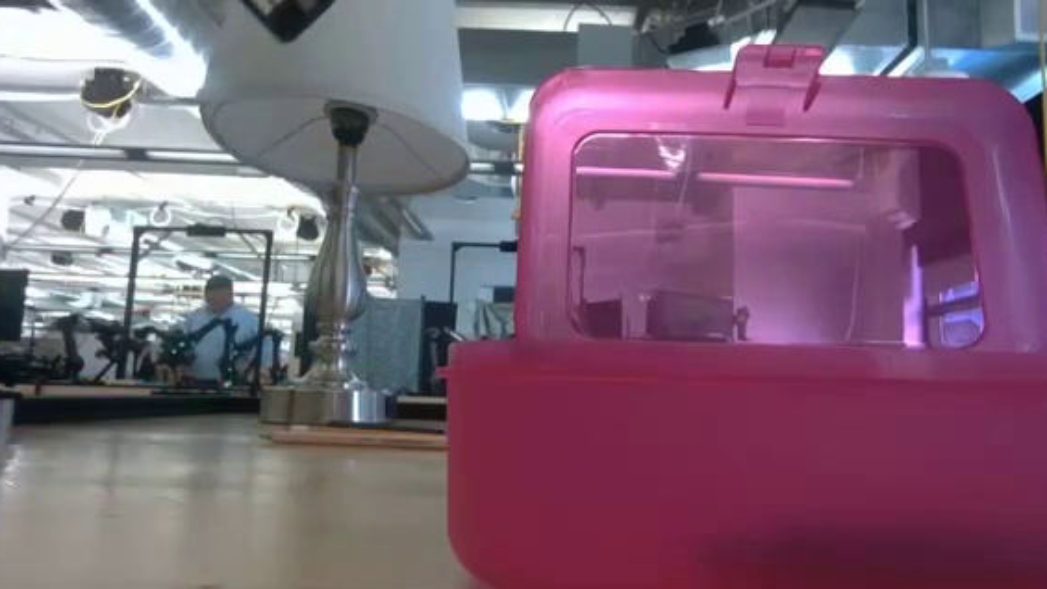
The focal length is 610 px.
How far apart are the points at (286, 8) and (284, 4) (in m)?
0.002
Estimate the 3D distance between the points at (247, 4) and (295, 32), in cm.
2.9
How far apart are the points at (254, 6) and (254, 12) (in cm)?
0.3
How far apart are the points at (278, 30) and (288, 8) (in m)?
0.020
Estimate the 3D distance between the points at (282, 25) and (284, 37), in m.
0.008
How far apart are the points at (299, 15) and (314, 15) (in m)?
0.008
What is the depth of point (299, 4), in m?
0.336
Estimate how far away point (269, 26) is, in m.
0.325
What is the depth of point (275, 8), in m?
0.337
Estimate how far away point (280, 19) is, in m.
0.338
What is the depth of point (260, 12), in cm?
31.7
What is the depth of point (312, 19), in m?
0.339
